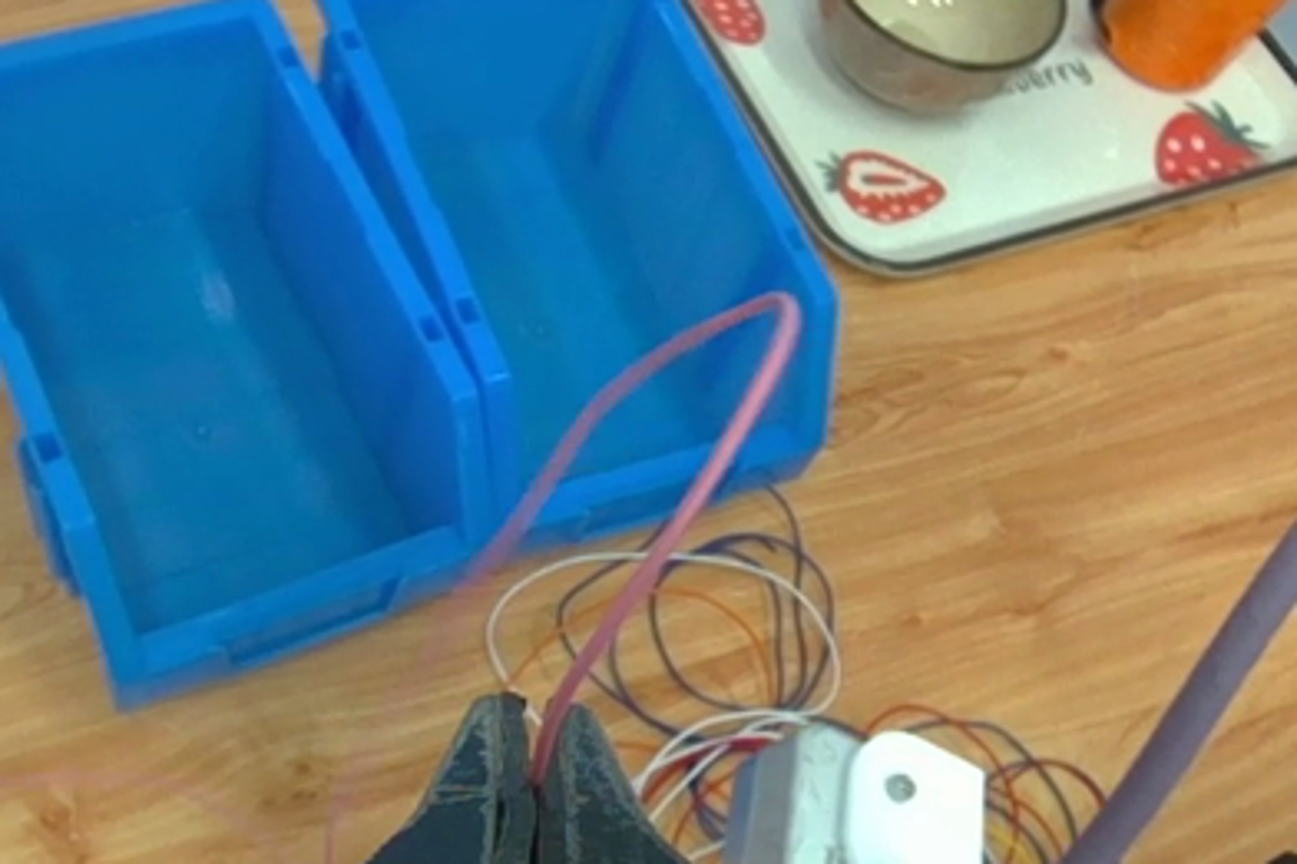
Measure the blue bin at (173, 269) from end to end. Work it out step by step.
True size ~ 24.9 cm
Edge pixels: (87, 32), (327, 635)
Size in the image = sqrt((327 - 87)**2 + (635 - 32)**2) = 649 px
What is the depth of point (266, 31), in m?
0.566
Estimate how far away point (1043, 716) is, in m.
0.630
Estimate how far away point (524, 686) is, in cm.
58.8
